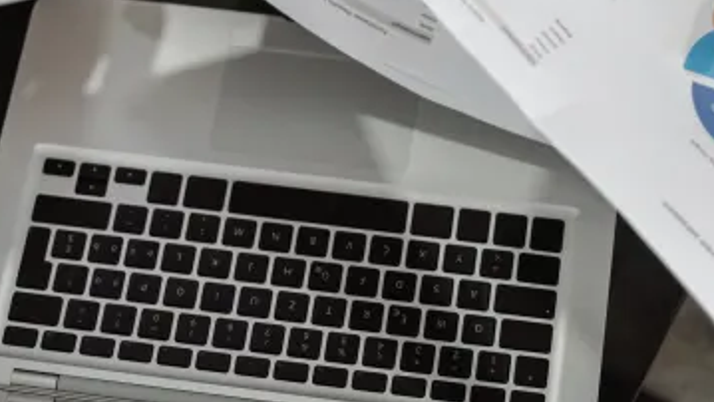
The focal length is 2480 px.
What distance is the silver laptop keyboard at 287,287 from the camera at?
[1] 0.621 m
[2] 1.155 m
[2]
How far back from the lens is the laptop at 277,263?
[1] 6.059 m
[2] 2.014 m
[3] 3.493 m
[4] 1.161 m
[4]
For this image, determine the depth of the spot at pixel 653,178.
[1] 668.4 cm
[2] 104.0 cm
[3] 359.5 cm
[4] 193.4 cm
[2]
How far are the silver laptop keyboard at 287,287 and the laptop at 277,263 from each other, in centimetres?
1.3 cm.
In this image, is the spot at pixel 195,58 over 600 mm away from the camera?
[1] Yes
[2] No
[1]
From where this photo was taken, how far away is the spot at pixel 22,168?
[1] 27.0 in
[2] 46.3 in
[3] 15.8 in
[2]
